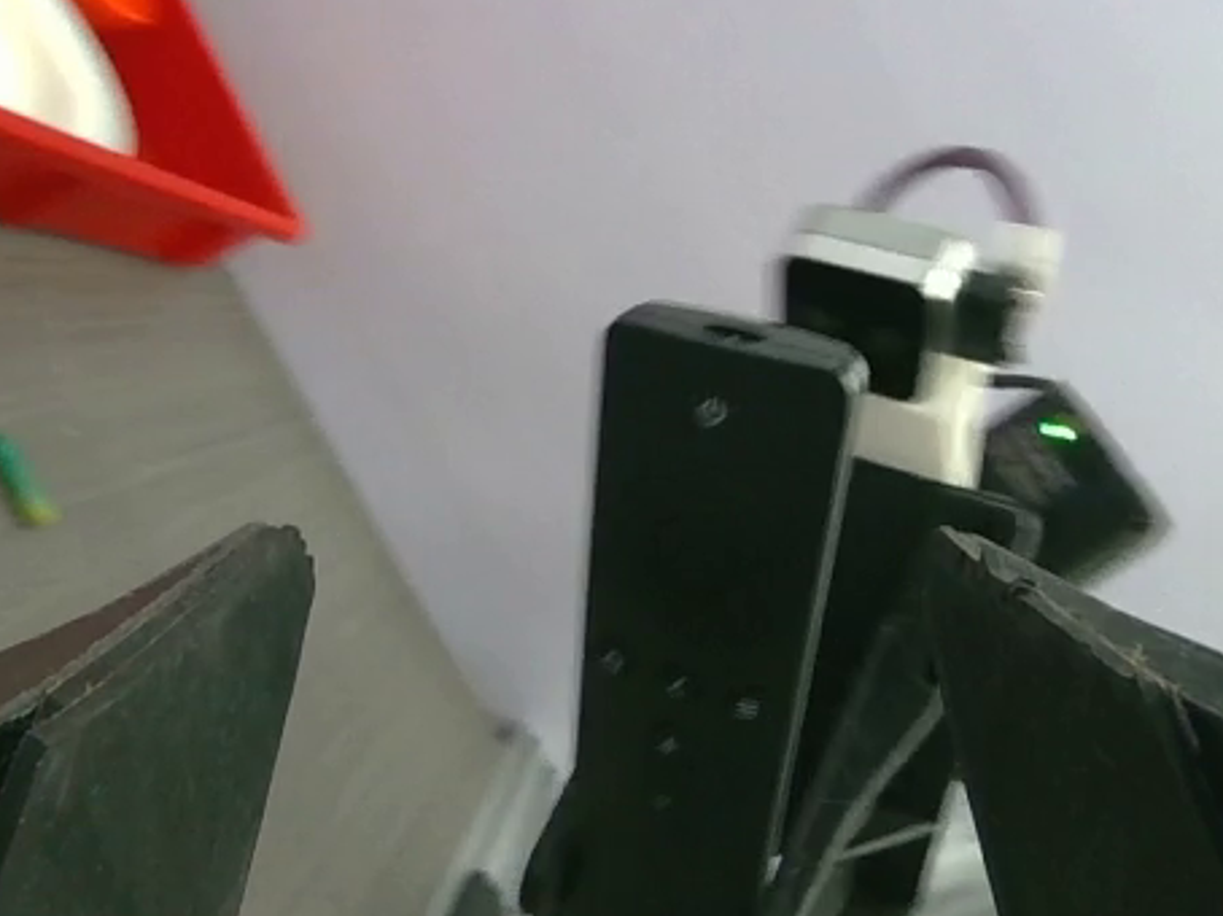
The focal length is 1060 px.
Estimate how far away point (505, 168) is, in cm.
79.5
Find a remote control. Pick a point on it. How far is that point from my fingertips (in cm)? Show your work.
Where the fingertips would meet: at (617, 553), depth ≈ 14.9 cm
Remote control: at (725, 437), depth ≈ 15.4 cm
Ahead = object depth - fingertip depth = 15.4 - 14.9 = 0.5 cm
Right of the fingertips ≈ 1.6 cm
Down from the fingertips ≈ -1.6 cm
Straight-line distance = √(ahead² + right² + down²) = √(0.5² + 1.6² + (-1.6)²) = 2.3 cm
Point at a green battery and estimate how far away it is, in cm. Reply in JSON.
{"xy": [1, 451], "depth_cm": 44.5}
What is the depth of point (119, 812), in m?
0.093
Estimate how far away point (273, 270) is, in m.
0.800
